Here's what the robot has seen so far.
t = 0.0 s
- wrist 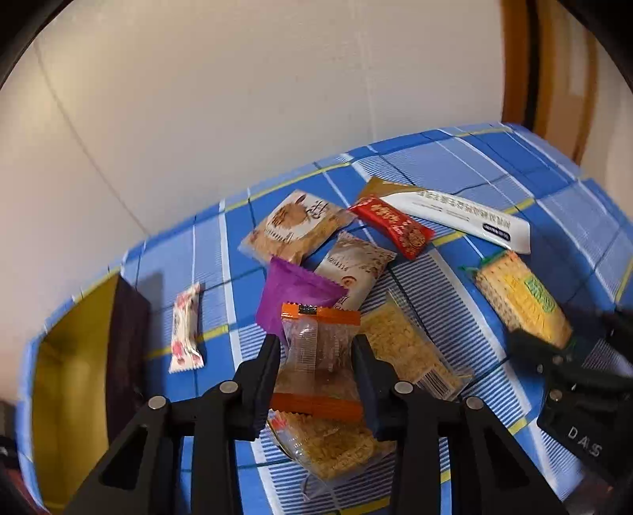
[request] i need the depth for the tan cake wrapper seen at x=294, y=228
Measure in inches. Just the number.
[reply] 7.9
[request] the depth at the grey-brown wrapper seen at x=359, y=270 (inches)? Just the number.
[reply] 6.8
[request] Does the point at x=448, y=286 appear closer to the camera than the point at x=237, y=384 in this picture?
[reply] no
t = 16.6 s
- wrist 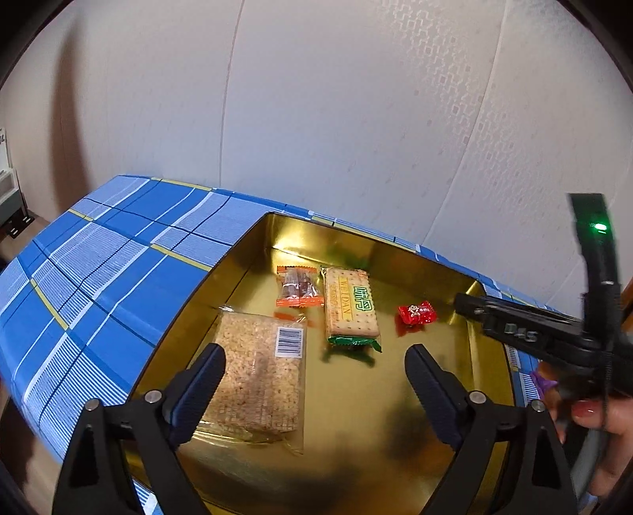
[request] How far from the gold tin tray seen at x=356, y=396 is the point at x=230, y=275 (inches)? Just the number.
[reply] 6.1
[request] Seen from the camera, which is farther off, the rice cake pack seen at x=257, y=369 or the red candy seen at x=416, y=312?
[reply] red candy
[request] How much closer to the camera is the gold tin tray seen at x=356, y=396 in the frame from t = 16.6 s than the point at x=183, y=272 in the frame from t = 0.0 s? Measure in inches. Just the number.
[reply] 2.1
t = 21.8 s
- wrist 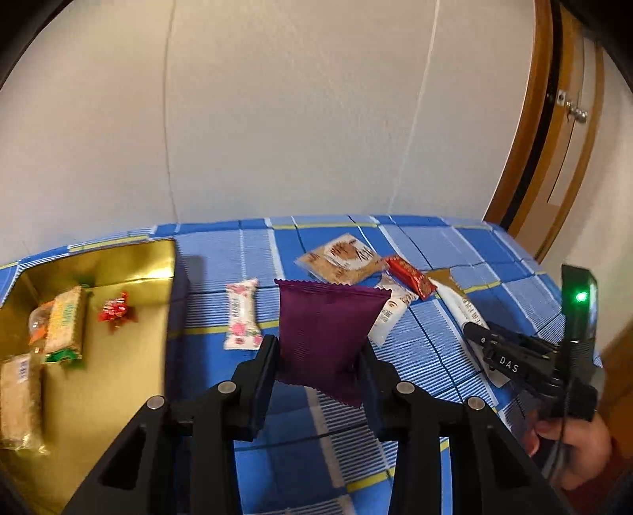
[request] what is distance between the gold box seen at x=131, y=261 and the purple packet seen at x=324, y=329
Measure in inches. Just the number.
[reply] 9.3
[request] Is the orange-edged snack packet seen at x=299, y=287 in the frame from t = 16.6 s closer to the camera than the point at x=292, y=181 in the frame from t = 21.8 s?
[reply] yes
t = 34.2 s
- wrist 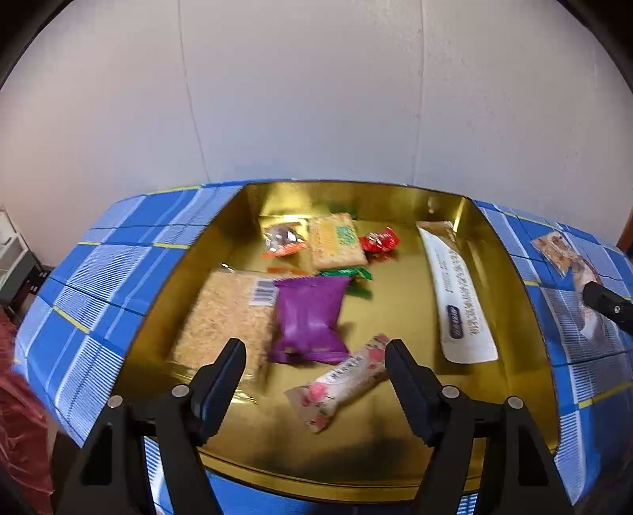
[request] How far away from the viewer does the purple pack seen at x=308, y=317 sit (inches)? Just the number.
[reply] 6.3
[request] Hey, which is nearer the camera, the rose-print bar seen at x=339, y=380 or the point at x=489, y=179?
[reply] rose-print bar seen at x=339, y=380
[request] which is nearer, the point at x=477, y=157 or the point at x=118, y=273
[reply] point at x=118, y=273
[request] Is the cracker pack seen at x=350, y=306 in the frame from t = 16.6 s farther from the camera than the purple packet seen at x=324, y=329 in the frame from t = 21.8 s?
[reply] yes
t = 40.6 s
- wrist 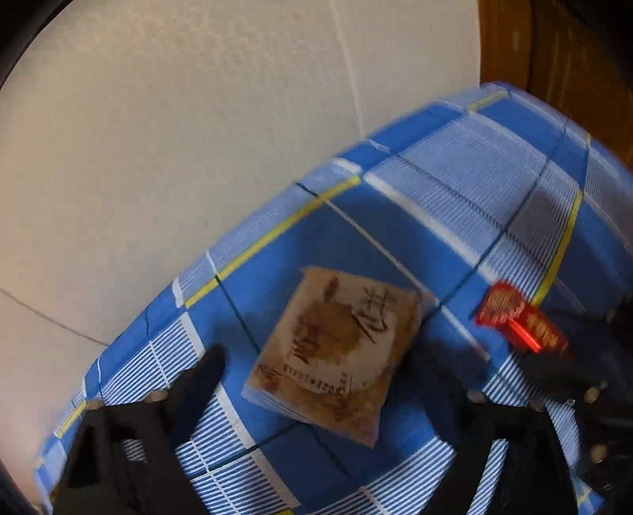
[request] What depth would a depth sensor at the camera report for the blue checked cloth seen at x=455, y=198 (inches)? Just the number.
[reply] 5.9
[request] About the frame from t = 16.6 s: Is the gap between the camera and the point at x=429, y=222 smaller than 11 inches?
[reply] no
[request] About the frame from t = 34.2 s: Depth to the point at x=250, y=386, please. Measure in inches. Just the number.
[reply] 5.7
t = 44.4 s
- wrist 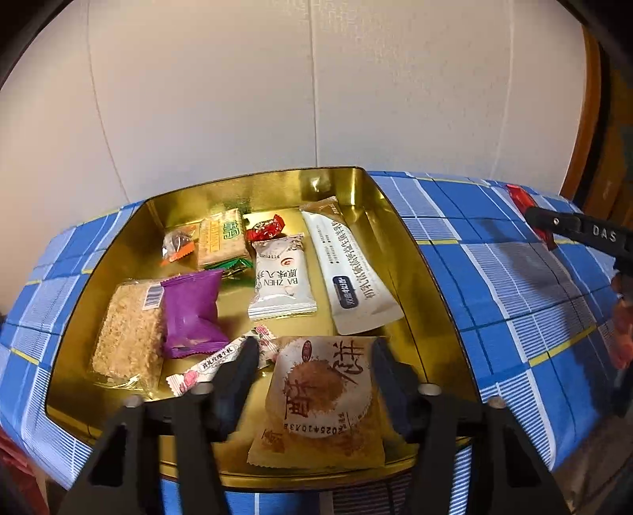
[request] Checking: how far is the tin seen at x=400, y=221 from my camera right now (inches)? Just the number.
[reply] 6.9
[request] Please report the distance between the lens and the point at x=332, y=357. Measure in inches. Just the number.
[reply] 5.1
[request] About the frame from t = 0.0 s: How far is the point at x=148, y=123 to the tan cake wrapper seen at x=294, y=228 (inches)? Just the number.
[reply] 9.7
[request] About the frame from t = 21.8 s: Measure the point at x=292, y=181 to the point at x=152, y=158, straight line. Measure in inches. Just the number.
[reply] 8.7
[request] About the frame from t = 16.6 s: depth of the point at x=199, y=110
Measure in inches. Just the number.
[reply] 12.6
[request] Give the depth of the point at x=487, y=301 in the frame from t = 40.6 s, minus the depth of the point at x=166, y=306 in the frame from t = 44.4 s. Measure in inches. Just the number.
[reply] -1.7
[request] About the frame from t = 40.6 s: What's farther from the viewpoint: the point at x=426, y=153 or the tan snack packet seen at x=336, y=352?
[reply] point at x=426, y=153
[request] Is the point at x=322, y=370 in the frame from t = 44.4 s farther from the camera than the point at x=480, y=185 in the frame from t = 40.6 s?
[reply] no
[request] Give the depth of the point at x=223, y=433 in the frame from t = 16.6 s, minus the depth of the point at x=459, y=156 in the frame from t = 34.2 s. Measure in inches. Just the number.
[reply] -7.5
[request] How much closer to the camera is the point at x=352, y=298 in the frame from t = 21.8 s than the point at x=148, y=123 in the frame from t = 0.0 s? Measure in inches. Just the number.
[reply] 4.4
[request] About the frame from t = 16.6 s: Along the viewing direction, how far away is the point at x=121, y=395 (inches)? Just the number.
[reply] 5.2
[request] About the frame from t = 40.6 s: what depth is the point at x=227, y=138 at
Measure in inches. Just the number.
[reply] 6.4
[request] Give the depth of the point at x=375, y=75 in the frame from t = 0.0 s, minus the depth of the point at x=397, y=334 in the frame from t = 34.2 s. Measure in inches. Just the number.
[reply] 2.6
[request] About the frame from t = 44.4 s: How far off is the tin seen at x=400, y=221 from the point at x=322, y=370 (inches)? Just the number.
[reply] 4.8
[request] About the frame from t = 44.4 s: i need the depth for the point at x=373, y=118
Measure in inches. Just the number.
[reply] 13.0
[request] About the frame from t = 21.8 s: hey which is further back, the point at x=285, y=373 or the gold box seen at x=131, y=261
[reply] gold box seen at x=131, y=261
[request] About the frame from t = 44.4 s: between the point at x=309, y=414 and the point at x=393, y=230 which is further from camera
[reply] point at x=393, y=230
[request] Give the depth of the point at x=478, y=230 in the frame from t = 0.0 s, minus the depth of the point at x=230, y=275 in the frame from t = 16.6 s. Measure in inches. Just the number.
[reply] -1.8
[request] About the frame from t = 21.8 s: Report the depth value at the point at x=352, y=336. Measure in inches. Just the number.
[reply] 3.8
